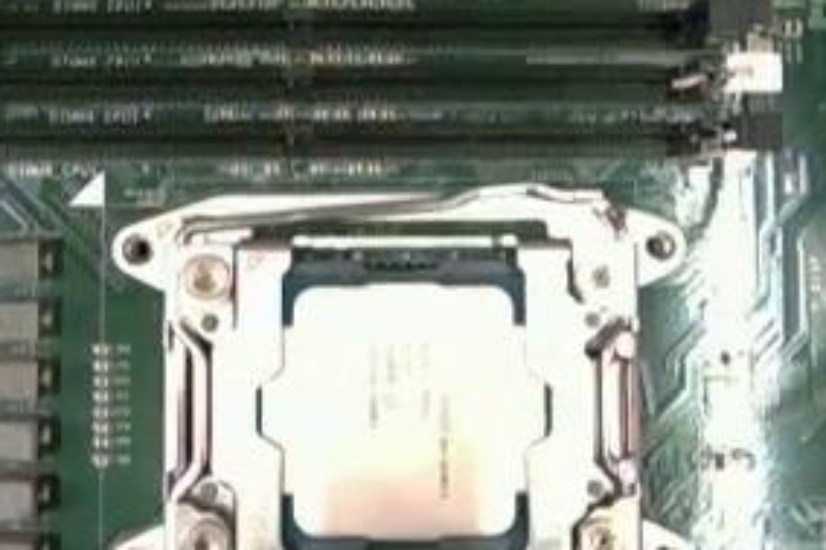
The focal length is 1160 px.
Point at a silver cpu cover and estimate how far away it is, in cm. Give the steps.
Pixel: (408, 397)
Edges: (166, 413), (640, 401)
Apparent span = √((640 − 166)² + (413 − 401)²) = 474 px
Physical span ≈ 8.3 cm
Depth = focal length × physical span ÷ apparent span = 1160 × 8.3 ÷ 474 = 20.3 cm
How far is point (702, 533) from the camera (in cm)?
20.6
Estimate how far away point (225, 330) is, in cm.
20.3
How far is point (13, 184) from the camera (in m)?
0.208
